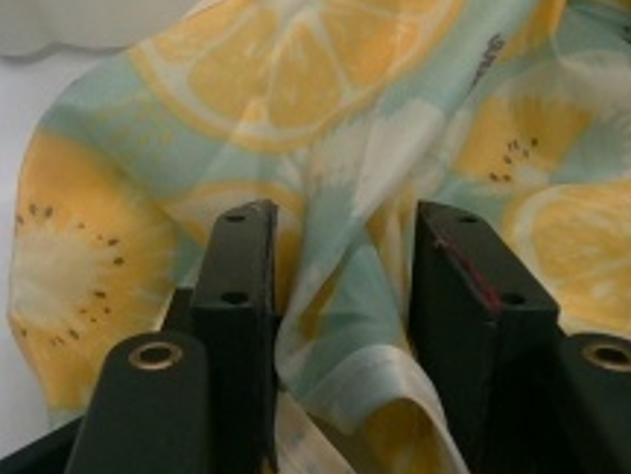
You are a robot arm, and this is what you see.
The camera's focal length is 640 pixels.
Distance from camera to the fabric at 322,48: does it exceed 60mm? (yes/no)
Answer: yes
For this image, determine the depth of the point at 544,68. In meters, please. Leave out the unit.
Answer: 0.11
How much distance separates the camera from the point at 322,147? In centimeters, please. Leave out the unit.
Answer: 10
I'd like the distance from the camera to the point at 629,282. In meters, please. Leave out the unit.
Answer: 0.10
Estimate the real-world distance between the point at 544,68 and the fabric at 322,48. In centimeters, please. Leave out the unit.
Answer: 4
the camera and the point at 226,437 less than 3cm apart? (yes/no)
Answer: no
